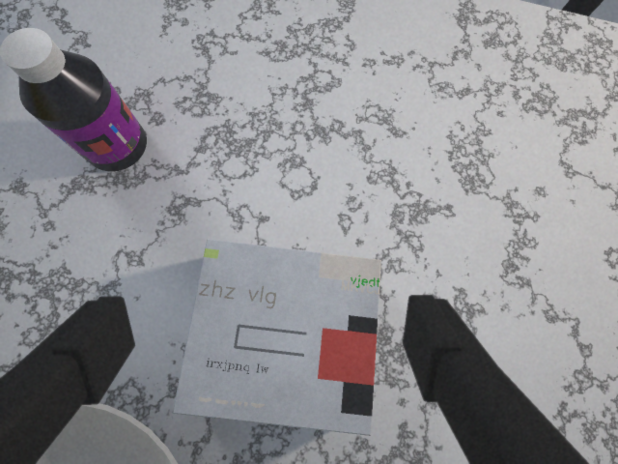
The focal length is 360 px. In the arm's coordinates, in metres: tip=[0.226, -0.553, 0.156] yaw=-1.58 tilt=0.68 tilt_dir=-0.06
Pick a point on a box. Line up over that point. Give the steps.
Box: pixel (282, 338)
Spot straight below the gripper: (281, 326)
Gap right in the picture ≈ 0.001 m
Gap up in the picture ≈ -0.007 m
Picture right, in the arm's axes = (cos(yaw), sin(yaw)) = (cos(-1.58), sin(-1.58)) = (-0.009, -1.000)
Picture up, in the arm's axes = (-sin(yaw), cos(yaw)) = (1.000, -0.009)
Move = gap right × picture right + gap up × picture up = 0.001 × (-0.009, -1.000) + (-0.007) × (1.000, -0.009) = (-0.007, -0.001) m
Target = tip + move = (0.226, -0.553) + (-0.007, -0.001) = (0.219, -0.554) m
Length of the move = √((-0.007)² + (-0.001)²) = 0.007 m
Lined up before moving (within 0.02 m)? 0.007 < 0.02, so yes
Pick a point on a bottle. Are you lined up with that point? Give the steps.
Bottle: pixel (73, 101)
Spot straight below the gripper: (281, 326)
Gap right in the picture ≈ -0.140 m
Gap up in the picture ≈ 0.147 m
Picture right, in the arm's axes = (cos(yaw), sin(yaw)) = (cos(-1.58), sin(-1.58)) = (-0.009, -1.000)
Picture up, in the arm's axes = (-sin(yaw), cos(yaw)) = (1.000, -0.009)
Move = gap right × picture right + gap up × picture up = -0.140 × (-0.009, -1.000) + 0.147 × (1.000, -0.009) = (0.148, 0.139) m
Target = tip + move = (0.226, -0.553) + (0.148, 0.139) = (0.374, -0.414) m
Length of the move = √(0.148² + 0.139²) = 0.203 m
Lined up (within 0.02 m)? 0.203 ≥ 0.02, so no
